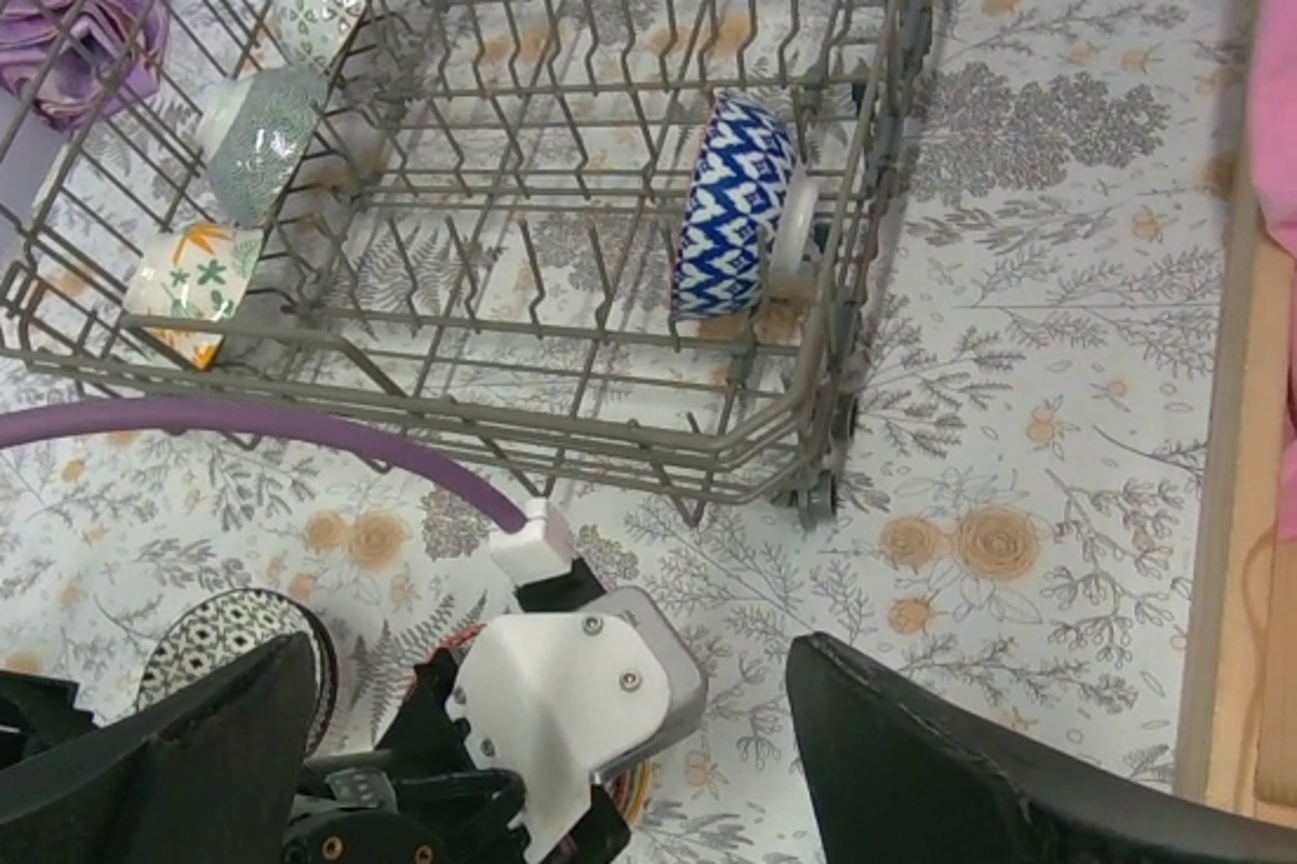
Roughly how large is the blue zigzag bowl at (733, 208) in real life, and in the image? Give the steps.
Physical span ≈ 9.9 cm
Opposite edges: (710, 315), (759, 107)
Span in the image = √((759 - 710)² + (315 - 107)²) = 214 px
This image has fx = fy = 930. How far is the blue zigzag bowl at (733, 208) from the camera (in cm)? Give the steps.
Distance from the camera = focal length × physical span / span in the image = 930 × 9.9 / 214 = 43.0 cm
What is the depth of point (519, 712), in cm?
25.4
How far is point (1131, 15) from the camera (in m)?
0.538
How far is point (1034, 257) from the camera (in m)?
0.505
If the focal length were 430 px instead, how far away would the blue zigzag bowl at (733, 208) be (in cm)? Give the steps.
Distance from the camera = focal length × physical span / span in the image = 430 × 9.9 / 214 = 19.9 cm
